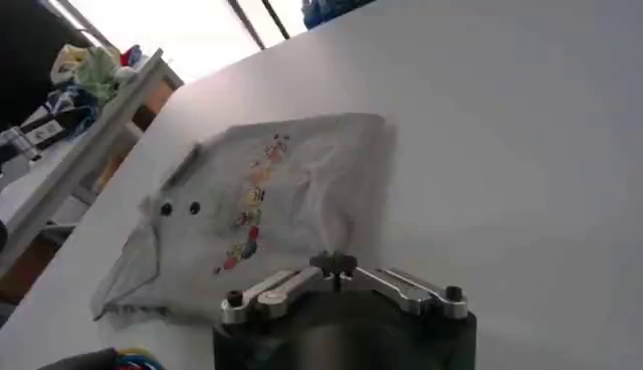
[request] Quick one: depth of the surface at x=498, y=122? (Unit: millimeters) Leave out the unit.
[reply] 247
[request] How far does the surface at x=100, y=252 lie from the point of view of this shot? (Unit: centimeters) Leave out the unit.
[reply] 44.1
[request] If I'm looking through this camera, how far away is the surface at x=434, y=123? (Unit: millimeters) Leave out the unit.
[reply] 279
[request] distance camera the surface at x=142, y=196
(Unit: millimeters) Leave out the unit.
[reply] 481
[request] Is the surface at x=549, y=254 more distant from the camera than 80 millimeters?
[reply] yes
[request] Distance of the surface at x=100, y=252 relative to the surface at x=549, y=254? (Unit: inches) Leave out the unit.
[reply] 19.7
